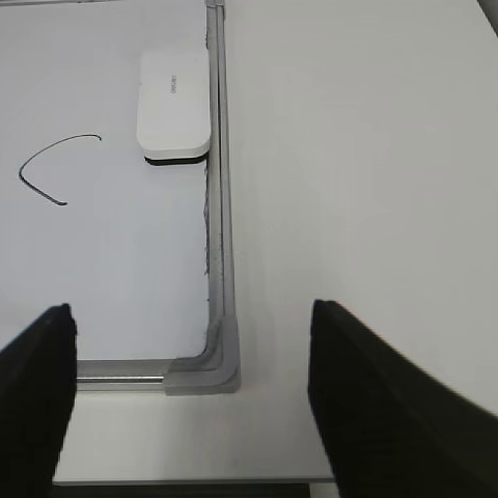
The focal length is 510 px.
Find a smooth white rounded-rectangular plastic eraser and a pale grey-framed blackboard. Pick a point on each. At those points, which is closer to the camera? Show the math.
Smooth white rounded-rectangular plastic eraser: at (173, 99), depth ≈ 46.0 cm
Pale grey-framed blackboard: at (219, 239), depth ≈ 38.1 cm
Comparison: 38.1 < 46.0
Answer: pale grey-framed blackboard
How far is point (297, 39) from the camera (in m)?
0.527
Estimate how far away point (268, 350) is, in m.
0.339
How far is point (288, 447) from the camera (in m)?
0.305
